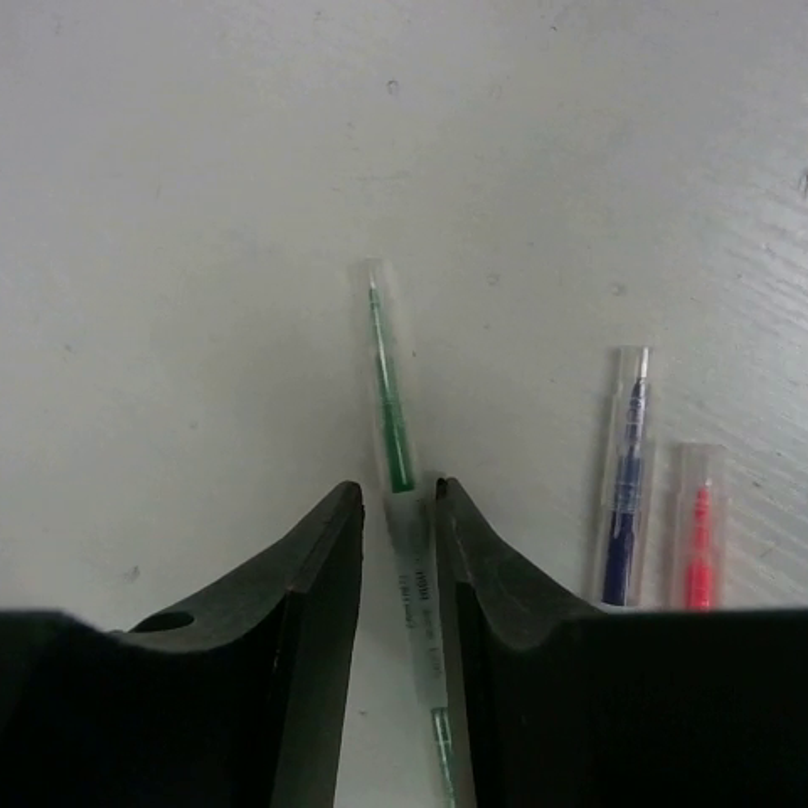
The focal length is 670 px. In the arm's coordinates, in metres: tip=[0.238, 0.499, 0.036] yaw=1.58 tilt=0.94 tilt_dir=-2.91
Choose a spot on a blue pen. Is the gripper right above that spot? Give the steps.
Blue pen: at (627, 480)
Spot straight below the gripper: (405, 492)
Error right in the image ≈ 0.049 m
Error up in the image ≈ 0.004 m
Image right, in the arm's axes = (cos(yaw), sin(yaw)) = (cos(1.58), sin(1.58)) = (-0.009, 1.000)
Image up, in the arm's axes = (-sin(yaw), cos(yaw)) = (-1.000, -0.009)
Move = error right × image right + error up × image up = 0.049 × (-0.009, 1.000) + 0.004 × (-1.000, -0.009) = (-0.004, 0.049) m
Target = tip + move = (0.238, 0.499) + (-0.004, 0.049) = (0.234, 0.548) m
Length of the move = √((-0.004)² + 0.049²) = 0.049 m
Lined up (within 0.02 m)? 0.049 ≥ 0.02, so no
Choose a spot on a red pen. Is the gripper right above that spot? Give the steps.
Red pen: at (701, 500)
Spot straight below the gripper: (405, 492)
Error right in the image ≈ 0.064 m
Error up in the image ≈ -0.001 m
Image right, in the arm's axes = (cos(yaw), sin(yaw)) = (cos(1.58), sin(1.58)) = (-0.009, 1.000)
Image up, in the arm's axes = (-sin(yaw), cos(yaw)) = (-1.000, -0.009)
Move = error right × image right + error up × image up = 0.064 × (-0.009, 1.000) + (-0.001) × (-1.000, -0.009) = (0.000, 0.064) m
Target = tip + move = (0.238, 0.499) + (0.000, 0.064) = (0.238, 0.563) m
Length of the move = √(0.000² + 0.064²) = 0.064 m
Lined up (within 0.02 m)? 0.064 ≥ 0.02, so no
